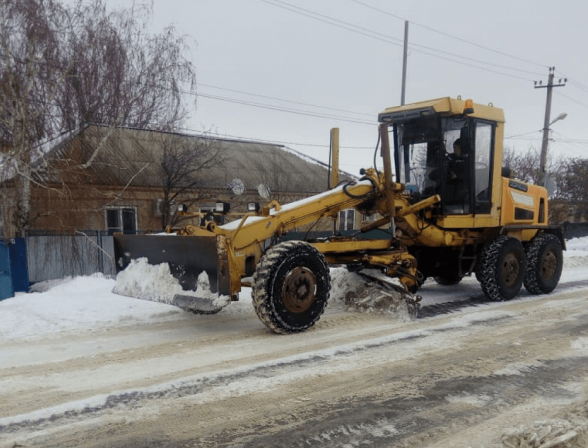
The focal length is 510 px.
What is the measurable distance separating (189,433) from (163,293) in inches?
112

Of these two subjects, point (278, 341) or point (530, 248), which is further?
point (530, 248)

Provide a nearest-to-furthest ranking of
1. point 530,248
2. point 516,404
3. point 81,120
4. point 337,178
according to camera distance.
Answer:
point 516,404, point 337,178, point 530,248, point 81,120

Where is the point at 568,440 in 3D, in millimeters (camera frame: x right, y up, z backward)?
(1753, -1384, -3279)

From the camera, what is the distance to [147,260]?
647 cm

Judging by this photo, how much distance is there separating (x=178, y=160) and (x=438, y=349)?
42.6ft

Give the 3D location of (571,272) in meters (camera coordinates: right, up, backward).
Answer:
(6.81, -1.19, -12.61)

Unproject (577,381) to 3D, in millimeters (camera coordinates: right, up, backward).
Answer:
(2517, -1401, -4559)

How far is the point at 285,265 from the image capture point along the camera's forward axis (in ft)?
19.1

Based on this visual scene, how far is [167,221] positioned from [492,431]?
1491 centimetres

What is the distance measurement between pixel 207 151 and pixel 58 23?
231 inches

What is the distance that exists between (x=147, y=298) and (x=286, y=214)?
196 cm

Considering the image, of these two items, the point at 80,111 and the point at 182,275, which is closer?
the point at 182,275

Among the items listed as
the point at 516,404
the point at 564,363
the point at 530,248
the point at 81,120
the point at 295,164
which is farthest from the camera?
the point at 295,164

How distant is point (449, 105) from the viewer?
7.80 metres

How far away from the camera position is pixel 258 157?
24500mm

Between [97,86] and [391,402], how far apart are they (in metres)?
15.0

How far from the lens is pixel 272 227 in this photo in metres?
6.26

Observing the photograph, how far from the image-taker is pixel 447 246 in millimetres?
8664

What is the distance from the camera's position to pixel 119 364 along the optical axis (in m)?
4.91

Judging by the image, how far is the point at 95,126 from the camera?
621 inches

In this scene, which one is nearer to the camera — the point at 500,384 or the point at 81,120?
the point at 500,384

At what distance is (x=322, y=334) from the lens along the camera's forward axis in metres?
6.12
